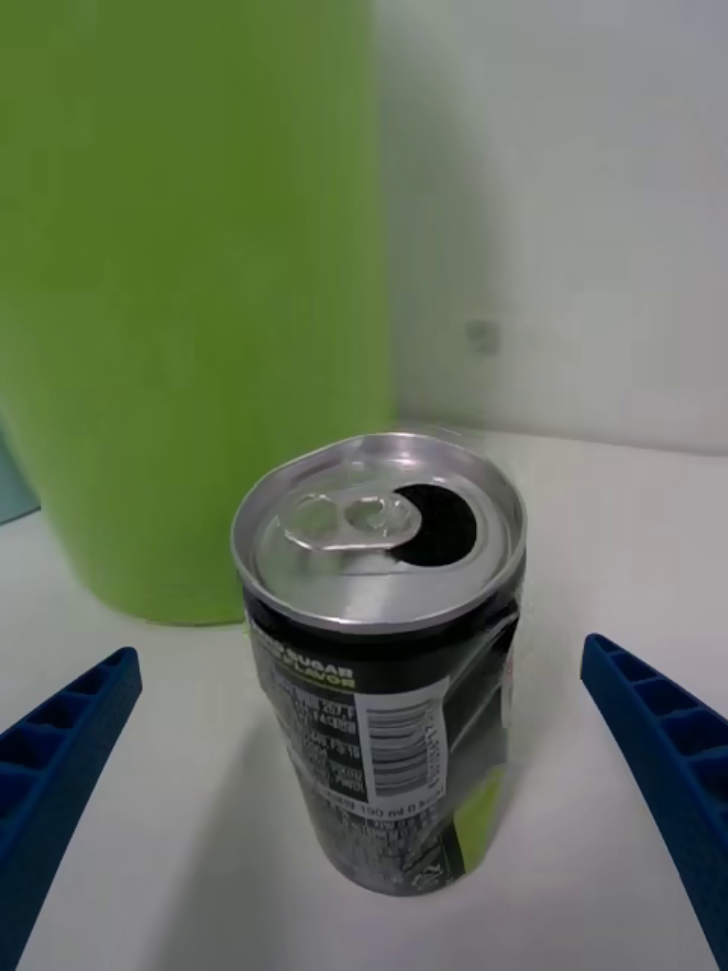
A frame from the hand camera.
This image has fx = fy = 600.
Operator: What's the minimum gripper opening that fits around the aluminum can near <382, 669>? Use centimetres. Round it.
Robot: approximately 5 centimeters
